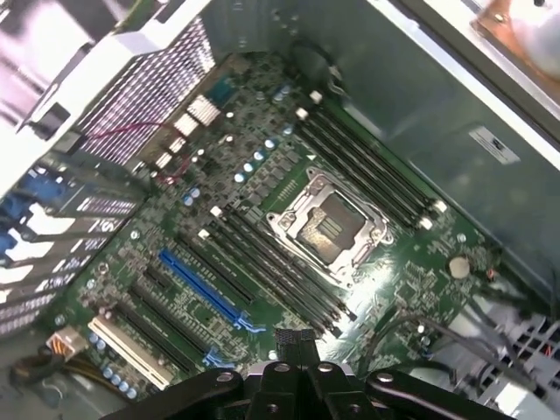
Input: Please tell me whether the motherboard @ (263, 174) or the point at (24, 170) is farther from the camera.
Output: motherboard @ (263, 174)
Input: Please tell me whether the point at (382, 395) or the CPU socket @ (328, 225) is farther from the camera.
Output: CPU socket @ (328, 225)
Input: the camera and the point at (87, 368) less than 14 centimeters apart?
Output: no
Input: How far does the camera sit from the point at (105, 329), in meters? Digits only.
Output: 0.293
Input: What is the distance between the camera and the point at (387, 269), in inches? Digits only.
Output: 12.4
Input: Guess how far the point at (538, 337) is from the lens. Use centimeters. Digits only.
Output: 31.1
